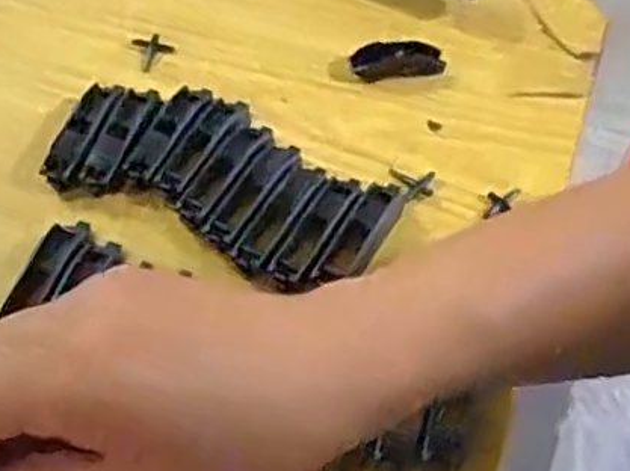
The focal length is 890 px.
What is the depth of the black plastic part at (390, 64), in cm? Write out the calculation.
Edge pixels: (348, 65), (442, 55)
Actual size ~ 5.2 cm
Size in the image = sqrt((442 - 348)**2 + (65 - 55)**2) = 95 px
Depth = focal length * actual size / size in the image = 890 * 5.2 / 95 = 48.7 cm
